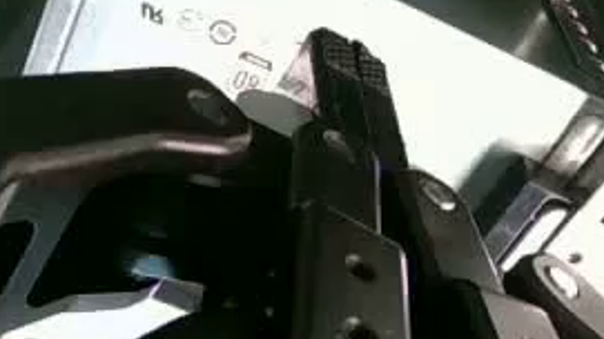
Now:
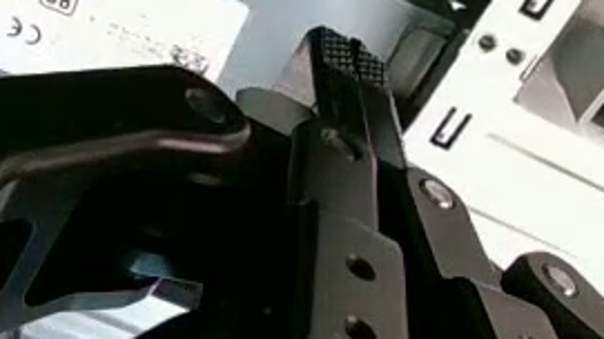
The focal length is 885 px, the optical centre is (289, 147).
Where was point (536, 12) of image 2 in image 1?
out of view
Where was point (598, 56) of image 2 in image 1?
out of view
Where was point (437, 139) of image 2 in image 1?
out of view
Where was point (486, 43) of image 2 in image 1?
out of view
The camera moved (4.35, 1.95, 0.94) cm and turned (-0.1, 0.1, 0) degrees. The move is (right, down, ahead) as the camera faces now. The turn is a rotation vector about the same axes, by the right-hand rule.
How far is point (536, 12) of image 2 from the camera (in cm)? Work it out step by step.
Same point in image 1: out of view, so can't triangulate
Estimated depth ≈ 18.9 cm
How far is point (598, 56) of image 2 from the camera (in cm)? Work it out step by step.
Same point in image 1: out of view, so can't triangulate
Estimated depth ≈ 35.7 cm
